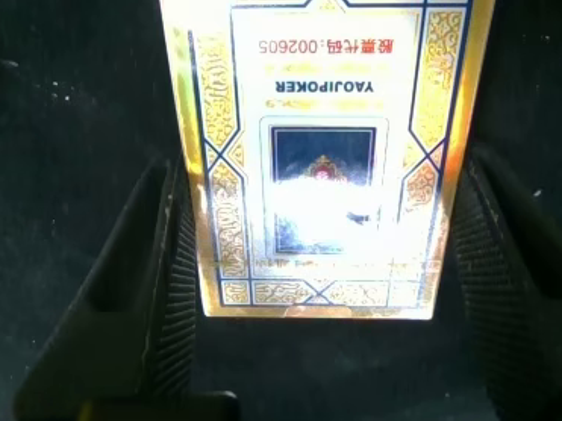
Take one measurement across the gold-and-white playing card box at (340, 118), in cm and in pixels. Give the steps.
Actual size: about 6.1 cm
Edges: (177, 118), (471, 118)
Size in pixels = 471 - 177 = 294 px
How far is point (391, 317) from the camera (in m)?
0.131
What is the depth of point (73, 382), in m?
0.070
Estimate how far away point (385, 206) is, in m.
0.111
